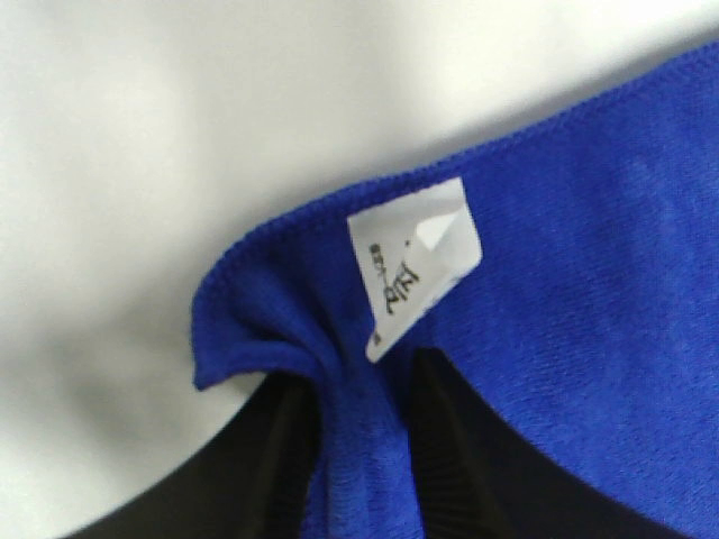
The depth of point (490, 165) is twelve centimetres.
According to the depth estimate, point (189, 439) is twelve centimetres from the camera.
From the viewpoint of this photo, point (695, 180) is thirteen centimetres away.
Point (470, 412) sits nine centimetres from the camera.
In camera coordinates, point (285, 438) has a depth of nine centimetres.
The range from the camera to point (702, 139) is thirteen centimetres.
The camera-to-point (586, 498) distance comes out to seven centimetres.
